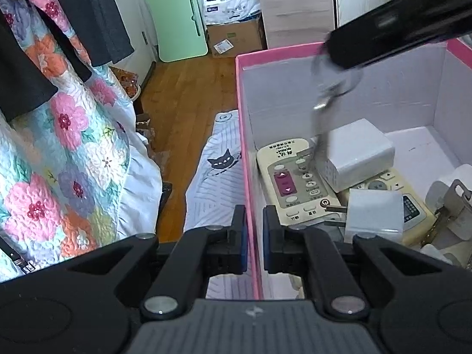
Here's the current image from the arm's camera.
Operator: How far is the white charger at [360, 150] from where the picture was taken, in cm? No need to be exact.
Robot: 23 centimetres
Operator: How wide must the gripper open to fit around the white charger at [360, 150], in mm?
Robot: 62 millimetres
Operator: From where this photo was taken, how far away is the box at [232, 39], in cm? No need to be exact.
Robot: 205 centimetres
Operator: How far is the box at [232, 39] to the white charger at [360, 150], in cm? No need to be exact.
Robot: 194 centimetres
